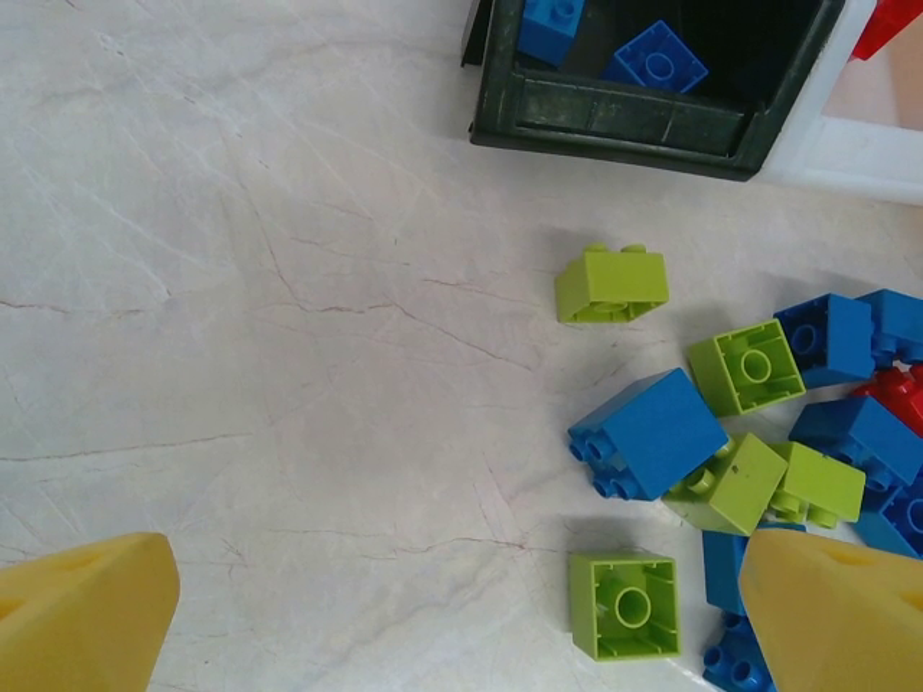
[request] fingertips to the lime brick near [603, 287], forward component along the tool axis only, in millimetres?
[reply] 125 millimetres.
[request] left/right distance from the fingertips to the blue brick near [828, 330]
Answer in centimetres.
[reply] 14.6 centimetres to the right.
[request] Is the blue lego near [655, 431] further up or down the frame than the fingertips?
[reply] Up.
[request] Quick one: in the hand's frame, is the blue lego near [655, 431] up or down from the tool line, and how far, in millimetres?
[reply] 40 millimetres down.
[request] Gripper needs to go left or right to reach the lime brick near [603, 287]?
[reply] Right.
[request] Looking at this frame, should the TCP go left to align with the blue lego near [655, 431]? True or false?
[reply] False.
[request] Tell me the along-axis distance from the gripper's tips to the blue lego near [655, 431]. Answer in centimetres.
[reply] 9.5 centimetres.
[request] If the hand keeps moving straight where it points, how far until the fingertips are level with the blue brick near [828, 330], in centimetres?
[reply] 13.2 centimetres.
